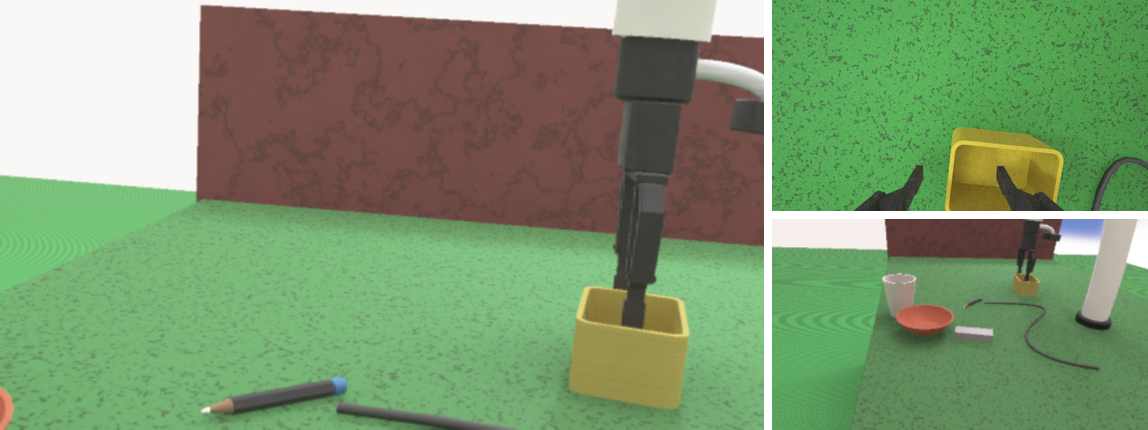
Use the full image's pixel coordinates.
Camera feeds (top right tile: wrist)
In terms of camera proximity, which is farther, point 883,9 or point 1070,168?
point 1070,168

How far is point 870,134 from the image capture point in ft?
0.57

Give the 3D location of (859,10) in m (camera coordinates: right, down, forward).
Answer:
(-0.110, -0.104, 0.162)

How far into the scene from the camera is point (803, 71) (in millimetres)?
166

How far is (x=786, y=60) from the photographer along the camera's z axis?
16.5cm

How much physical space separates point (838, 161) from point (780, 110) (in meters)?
0.09

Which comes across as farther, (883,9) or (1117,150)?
(1117,150)

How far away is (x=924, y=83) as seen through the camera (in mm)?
171

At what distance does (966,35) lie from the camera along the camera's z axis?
0.17 m

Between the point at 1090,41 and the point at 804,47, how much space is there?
32.4cm

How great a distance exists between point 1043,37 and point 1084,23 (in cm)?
4.9

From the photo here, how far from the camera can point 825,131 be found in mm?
173

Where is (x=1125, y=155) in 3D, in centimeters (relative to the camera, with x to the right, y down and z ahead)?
(20.7, 6.3, 18.4)

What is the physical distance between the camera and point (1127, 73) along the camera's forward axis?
17.5cm

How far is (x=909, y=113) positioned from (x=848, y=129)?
0.07 metres

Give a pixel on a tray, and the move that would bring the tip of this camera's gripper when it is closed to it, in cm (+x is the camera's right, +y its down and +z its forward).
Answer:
(983,161), offset (2.9, 0.1, 2.9)

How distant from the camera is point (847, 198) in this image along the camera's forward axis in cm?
18.0
